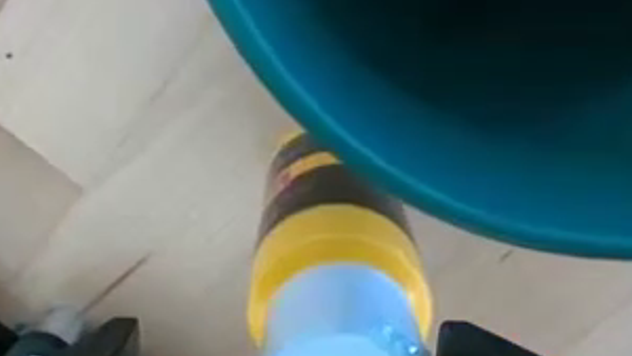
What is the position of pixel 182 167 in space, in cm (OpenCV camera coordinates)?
(-3.9, -0.3, 19.3)

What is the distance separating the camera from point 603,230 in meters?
0.065

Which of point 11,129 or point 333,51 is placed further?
point 11,129

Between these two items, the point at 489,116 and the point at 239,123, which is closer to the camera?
the point at 489,116

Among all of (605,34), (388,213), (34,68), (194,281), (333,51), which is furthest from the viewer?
(194,281)

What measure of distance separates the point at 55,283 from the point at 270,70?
0.169m

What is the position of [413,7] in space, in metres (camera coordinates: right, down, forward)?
(0.020, -0.036, 0.152)

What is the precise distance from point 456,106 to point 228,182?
113 mm

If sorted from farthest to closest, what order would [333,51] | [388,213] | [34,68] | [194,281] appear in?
[194,281], [34,68], [388,213], [333,51]

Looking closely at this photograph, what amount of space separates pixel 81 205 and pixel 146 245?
2.3 centimetres

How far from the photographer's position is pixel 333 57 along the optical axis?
0.077 meters

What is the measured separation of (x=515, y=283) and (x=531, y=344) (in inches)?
0.87

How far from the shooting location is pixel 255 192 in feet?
0.641

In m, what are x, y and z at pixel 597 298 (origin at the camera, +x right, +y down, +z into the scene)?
(0.080, 0.035, 0.207)

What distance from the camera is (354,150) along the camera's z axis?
0.064 m

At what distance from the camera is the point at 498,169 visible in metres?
0.074

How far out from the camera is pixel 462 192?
6.6 centimetres

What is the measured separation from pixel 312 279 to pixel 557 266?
0.113 metres

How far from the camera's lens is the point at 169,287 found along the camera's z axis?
20.6 centimetres

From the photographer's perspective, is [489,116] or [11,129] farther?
[11,129]

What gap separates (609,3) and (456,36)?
25 mm

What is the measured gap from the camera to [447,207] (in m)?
0.065

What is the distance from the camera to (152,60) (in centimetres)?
18.3
